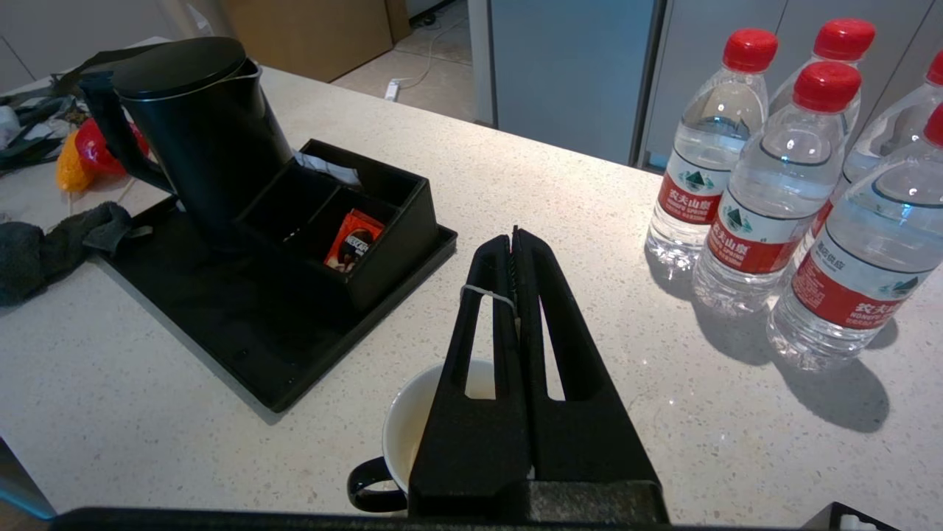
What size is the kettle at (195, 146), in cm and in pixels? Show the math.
Real span: about 21.0 cm
Opposite edges: (158, 46), (234, 250)
Span in pixels = sqrt((234 - 158)^2 + (250 - 46)^2) = 218 px
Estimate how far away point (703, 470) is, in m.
0.325
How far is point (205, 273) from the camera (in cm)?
50.8
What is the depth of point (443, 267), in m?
0.485
